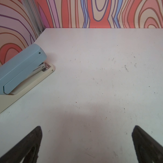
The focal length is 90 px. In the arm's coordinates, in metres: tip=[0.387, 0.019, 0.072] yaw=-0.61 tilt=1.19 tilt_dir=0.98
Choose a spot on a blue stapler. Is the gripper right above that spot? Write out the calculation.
Blue stapler: at (12, 79)
Going straight down, the gripper lands at: (87, 143)
Gap right in the picture ≈ -0.138 m
Gap up in the picture ≈ 0.089 m
Picture right, in the arm's axes = (cos(yaw), sin(yaw)) = (cos(-0.61), sin(-0.61)) = (0.820, -0.573)
Picture up, in the arm's axes = (-sin(yaw), cos(yaw)) = (0.573, 0.820)
Move = gap right * picture right + gap up * picture up = -0.138 * (0.820, -0.573) + 0.089 * (0.573, 0.820) = (-0.062, 0.152) m
Target = tip + move = (0.387, 0.019) + (-0.062, 0.152) = (0.325, 0.171) m
Distance to move = sqrt((-0.062)^2 + 0.152^2) = 0.164 m
Lined up (within 0.02 m)? 0.164 >= 0.02, so no
